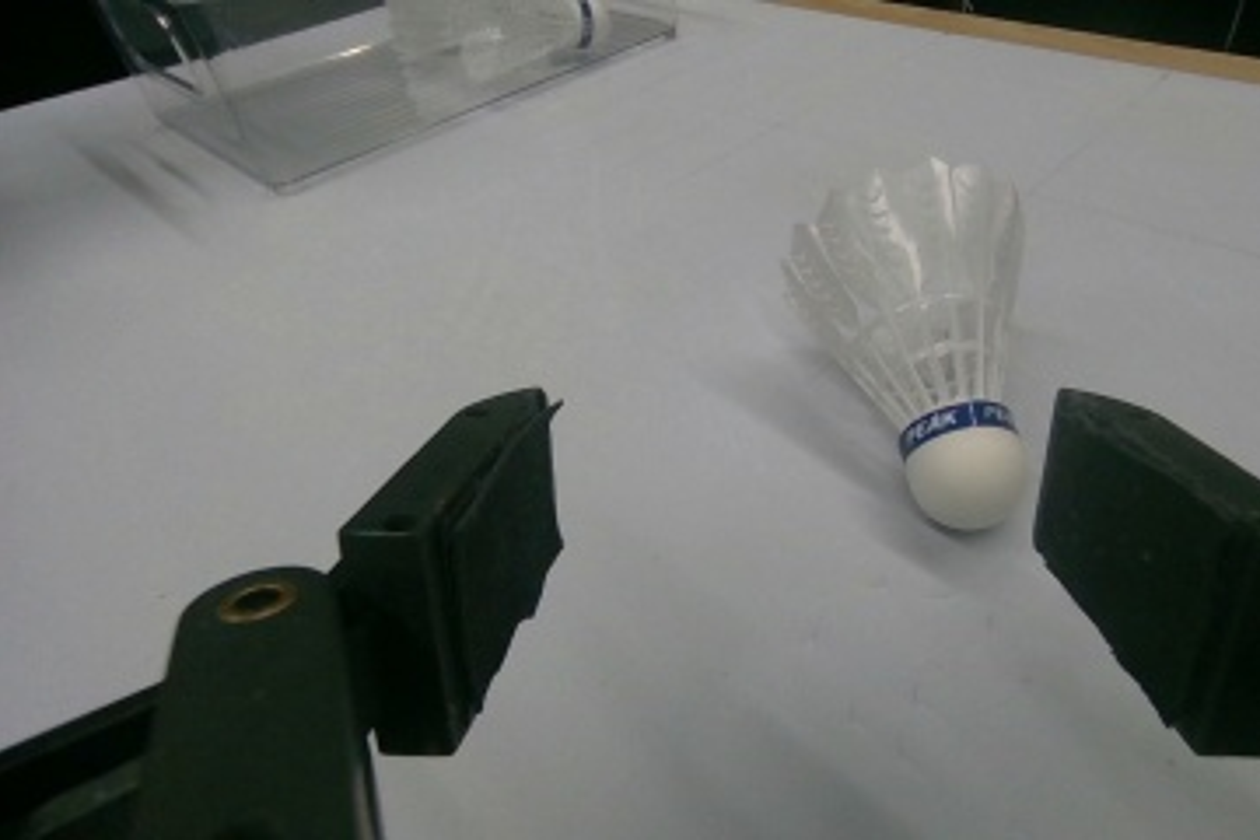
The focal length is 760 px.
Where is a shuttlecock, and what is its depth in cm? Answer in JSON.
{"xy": [904, 257], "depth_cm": 17.6}
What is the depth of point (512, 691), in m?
0.148
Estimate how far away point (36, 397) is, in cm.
22.7
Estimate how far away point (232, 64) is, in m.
0.286
